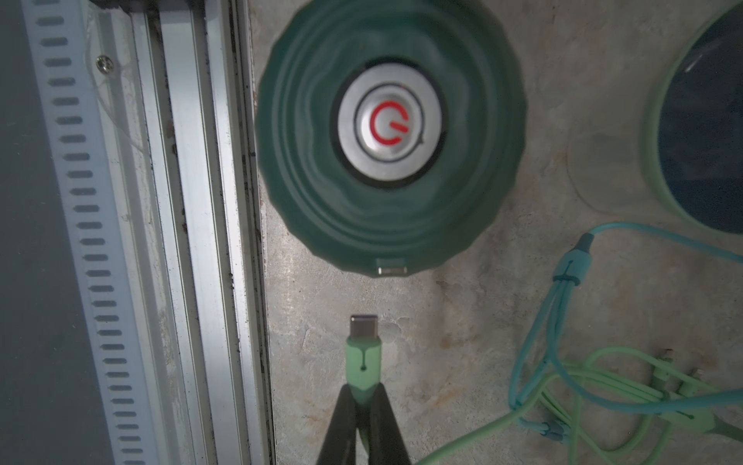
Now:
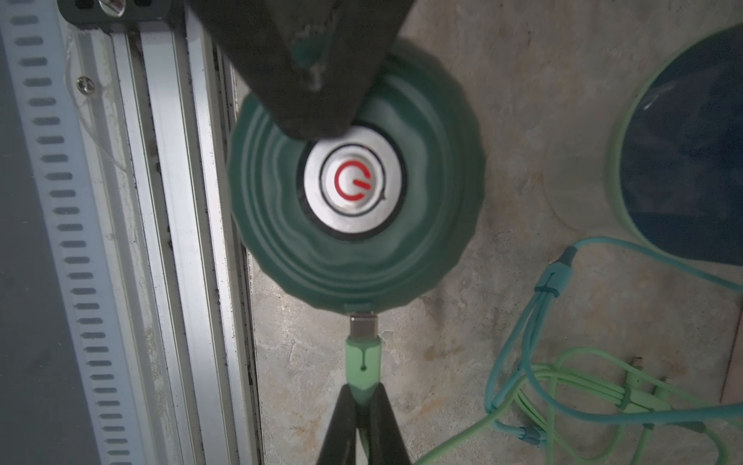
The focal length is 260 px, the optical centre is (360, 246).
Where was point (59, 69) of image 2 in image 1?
[79, 49]
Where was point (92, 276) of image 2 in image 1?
[107, 258]
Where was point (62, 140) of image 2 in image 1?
[80, 120]
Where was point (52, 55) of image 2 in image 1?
[73, 35]
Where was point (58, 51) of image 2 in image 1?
[78, 30]
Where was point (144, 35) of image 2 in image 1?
[163, 14]
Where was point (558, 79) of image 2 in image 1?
[583, 56]
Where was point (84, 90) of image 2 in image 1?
[103, 69]
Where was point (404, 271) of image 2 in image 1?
[441, 223]
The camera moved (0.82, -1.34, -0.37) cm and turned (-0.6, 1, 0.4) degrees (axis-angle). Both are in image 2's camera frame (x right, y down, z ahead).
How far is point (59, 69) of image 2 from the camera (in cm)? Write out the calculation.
In image 1: (79, 49)
Lens distortion: small, but non-square pixels can throw off triangulation
Estimated depth ≈ 17.1 cm
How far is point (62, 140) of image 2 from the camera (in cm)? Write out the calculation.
In image 1: (80, 120)
Lens distortion: small, but non-square pixels can throw off triangulation
Estimated depth ≈ 18.1 cm
